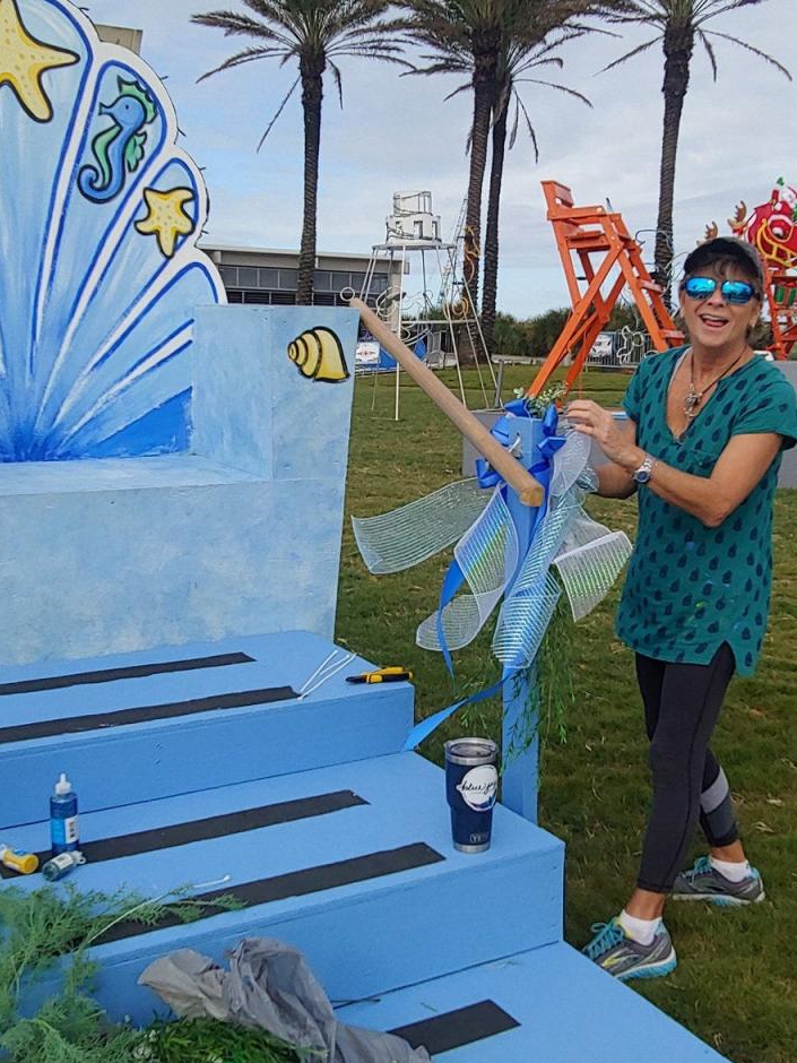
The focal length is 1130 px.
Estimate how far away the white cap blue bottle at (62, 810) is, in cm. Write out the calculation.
Edge pixels: (62, 773), (65, 852)
Actual size: about 17.2 cm
Size in pixels = sqrt((65 - 62)^2 + (852 - 773)^2) = 79 px
Depth = focal length * actual size / size in pixels = 1130 * 17.2 / 79 = 246.0 cm
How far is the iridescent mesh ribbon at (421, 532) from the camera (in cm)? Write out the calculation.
Edge pixels: (355, 541), (491, 494)
Actual size: about 36.5 cm
Size in pixels = sqrt((491 - 355)^2 + (541 - 494)^2) = 144 px
Depth = focal length * actual size / size in pixels = 1130 * 36.5 / 144 = 286.4 cm
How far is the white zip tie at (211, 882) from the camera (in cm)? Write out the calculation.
Edge pixels: (195, 889), (231, 877)
Actual size: about 7.9 cm
Size in pixels = sqrt((231 - 195)^2 + (889 - 877)^2) = 38 px
Depth = focal length * actual size / size in pixels = 1130 * 7.9 / 38 = 234.9 cm
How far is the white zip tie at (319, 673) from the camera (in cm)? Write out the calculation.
Edge pixels: (298, 696), (345, 652)
Actual size: about 18.8 cm
Size in pixels = sqrt((345 - 298)^2 + (696 - 652)^2) = 64 px
Depth = focal length * actual size / size in pixels = 1130 * 18.8 / 64 = 331.9 cm
